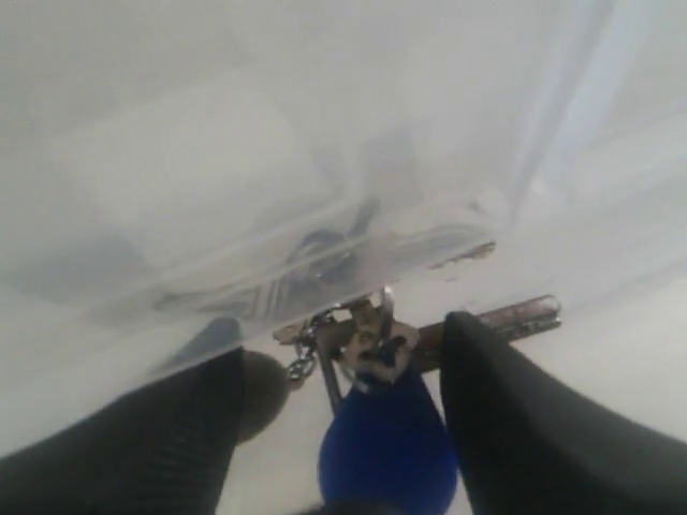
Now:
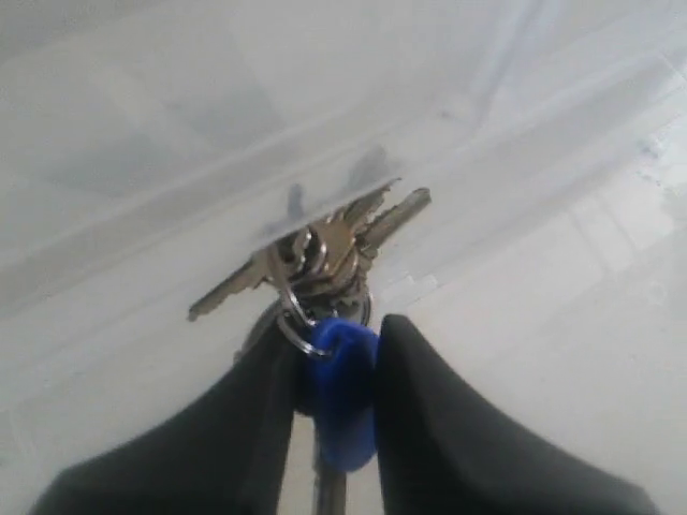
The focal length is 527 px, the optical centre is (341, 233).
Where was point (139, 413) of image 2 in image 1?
hidden
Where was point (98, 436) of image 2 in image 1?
hidden
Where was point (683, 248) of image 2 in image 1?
out of view
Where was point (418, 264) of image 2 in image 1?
hidden
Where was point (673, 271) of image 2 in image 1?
out of view
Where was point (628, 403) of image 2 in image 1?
out of view
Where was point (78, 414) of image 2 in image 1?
hidden
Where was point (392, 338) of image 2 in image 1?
on the gripper
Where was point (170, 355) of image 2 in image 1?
hidden
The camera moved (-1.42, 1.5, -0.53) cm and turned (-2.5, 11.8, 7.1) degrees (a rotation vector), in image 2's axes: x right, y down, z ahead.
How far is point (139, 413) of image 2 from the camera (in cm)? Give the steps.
Match in image 1: hidden, so can't triangulate
Estimated depth ≈ 18.2 cm
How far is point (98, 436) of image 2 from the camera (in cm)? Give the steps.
Match in image 1: hidden, so can't triangulate
Estimated depth ≈ 18.0 cm
